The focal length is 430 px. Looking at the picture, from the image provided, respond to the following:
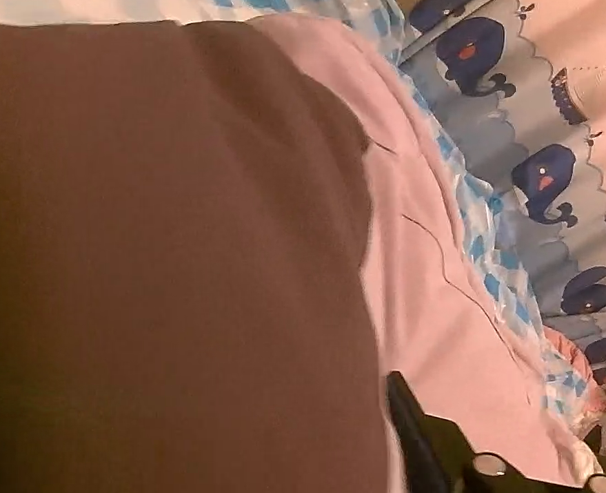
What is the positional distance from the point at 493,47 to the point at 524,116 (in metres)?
0.20

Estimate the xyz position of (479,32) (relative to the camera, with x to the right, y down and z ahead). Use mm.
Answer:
(472, -557, 945)

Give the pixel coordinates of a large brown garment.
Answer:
(72, 305)

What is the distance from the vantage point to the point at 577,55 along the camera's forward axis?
0.91m

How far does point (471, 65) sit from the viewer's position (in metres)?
1.02

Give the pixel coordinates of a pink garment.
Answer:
[437, 271]

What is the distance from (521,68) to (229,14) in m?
0.91

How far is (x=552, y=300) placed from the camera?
119.4 centimetres

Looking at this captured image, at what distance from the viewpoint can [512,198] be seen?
1.07m

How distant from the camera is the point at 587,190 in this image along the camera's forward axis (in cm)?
104.1

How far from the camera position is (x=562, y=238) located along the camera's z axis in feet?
3.70

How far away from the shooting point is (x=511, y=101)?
1.01 meters

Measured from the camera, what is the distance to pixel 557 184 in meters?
1.05

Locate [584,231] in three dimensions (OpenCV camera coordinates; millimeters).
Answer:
(868, -57, 1097)

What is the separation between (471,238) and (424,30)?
0.54 metres
